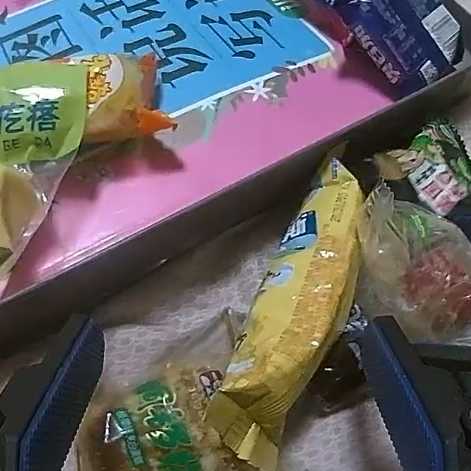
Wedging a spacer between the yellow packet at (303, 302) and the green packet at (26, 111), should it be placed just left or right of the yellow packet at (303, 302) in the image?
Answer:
left
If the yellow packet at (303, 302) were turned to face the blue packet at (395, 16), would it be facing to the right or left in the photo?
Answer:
right
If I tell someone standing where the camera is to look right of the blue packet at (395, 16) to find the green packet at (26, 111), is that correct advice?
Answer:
no
